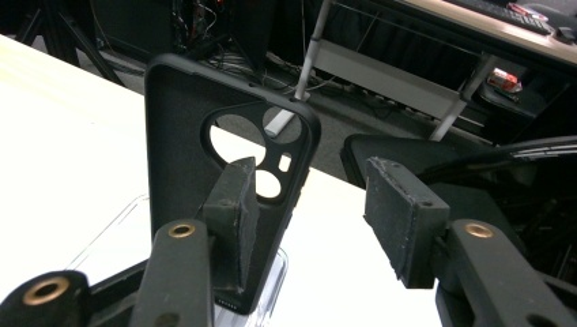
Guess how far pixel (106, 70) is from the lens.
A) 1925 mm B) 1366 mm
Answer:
B
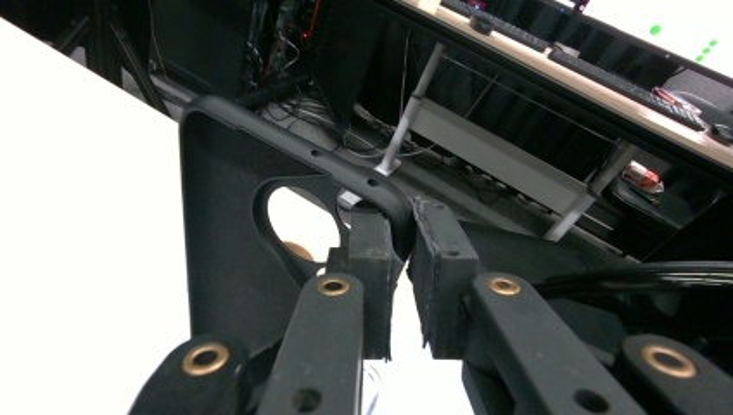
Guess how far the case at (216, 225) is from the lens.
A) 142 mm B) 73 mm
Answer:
A
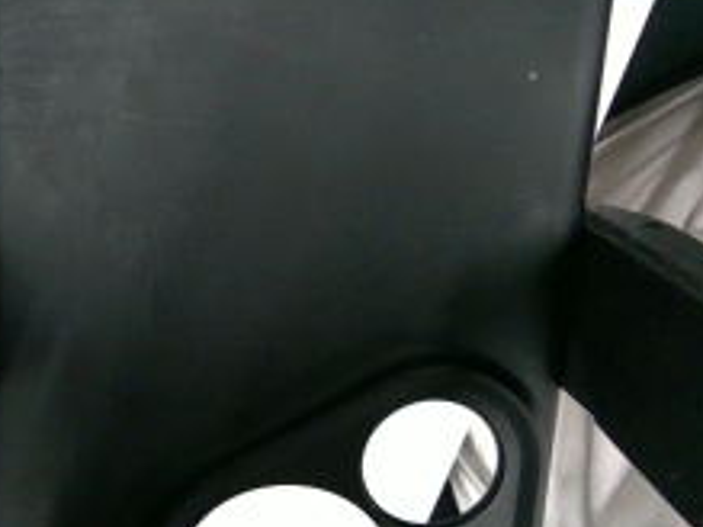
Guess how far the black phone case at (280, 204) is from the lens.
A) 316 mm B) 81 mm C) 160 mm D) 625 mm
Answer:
B
